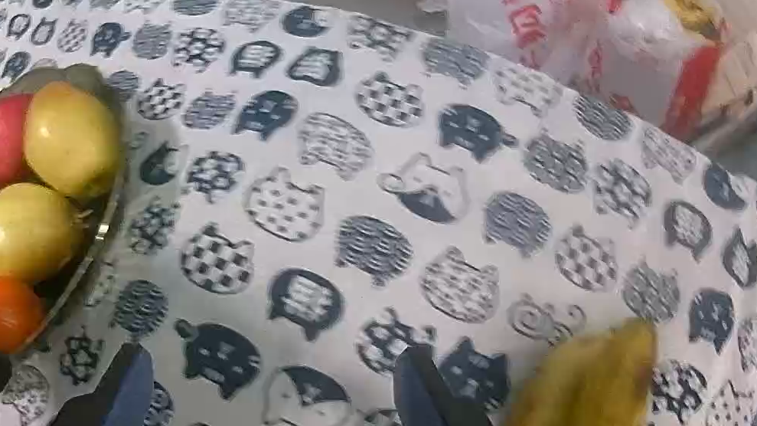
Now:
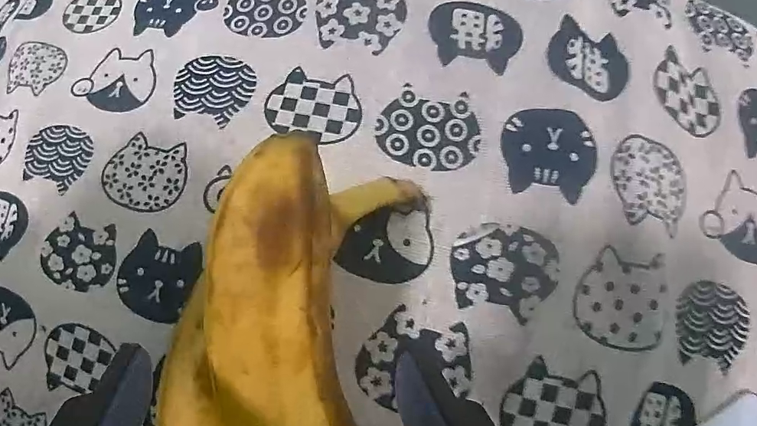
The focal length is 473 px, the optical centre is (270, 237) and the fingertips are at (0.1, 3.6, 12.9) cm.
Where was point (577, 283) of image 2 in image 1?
[710, 401]
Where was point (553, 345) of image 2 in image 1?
out of view
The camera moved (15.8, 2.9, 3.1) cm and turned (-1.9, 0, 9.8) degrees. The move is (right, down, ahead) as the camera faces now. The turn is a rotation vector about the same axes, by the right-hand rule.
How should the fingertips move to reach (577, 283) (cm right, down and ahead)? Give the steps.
In image 1: (710, 401)
Lens distortion: too large to triangulate
Estimated depth ≈ 14.0 cm
Right of the camera ≈ 10.8 cm
Down from the camera ≈ 1.6 cm
From the fingertips = (right, down, depth) - fingertips = (10.8, 1.6, 14.0) - (0.1, 3.6, 12.9) = (10.7, -2.0, 1.1) cm
Would closing now pinch that exact spot? no
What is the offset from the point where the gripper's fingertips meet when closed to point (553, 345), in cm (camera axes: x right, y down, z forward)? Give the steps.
In image 1: out of view, so can't triangulate
Estimated depth ≈ 13.9 cm
Right of the camera ≈ 9.7 cm
Down from the camera ≈ 3.7 cm
From the fingertips = (right, down, depth) - fingertips = (9.7, 3.7, 13.9) - (0.1, 3.6, 12.9) = (9.6, 0.1, 1.0) cm
Would closing now pinch that exact spot? no
